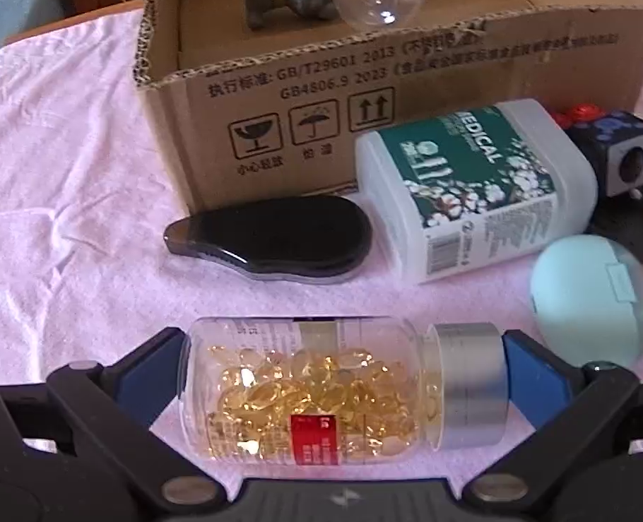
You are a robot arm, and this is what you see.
Operator: Report the depth value at the white bottle at [482, 188].
Options: 18 centimeters | 31 centimeters
Robot: 18 centimeters
Operator: Quick one: point [29, 487] or point [92, 85], which is farther out from the camera?
Options: point [92, 85] | point [29, 487]
Robot: point [92, 85]
Operator: Of point [395, 17] and point [404, 100], which has the smaller depth?
Options: point [404, 100] | point [395, 17]
Robot: point [404, 100]
Operator: camera to point [26, 154] distance pls
Options: 18 centimeters | 28 centimeters | 12 centimeters
Robot: 28 centimeters
Operator: How do point [177, 208] and point [588, 446] compare, which is closer to the camera?
Options: point [588, 446] | point [177, 208]
Robot: point [588, 446]
Operator: Estimate the real-world distance between point [395, 17] and the white bottle at [482, 188].
Options: 15 centimeters | 8 centimeters
Robot: 15 centimeters
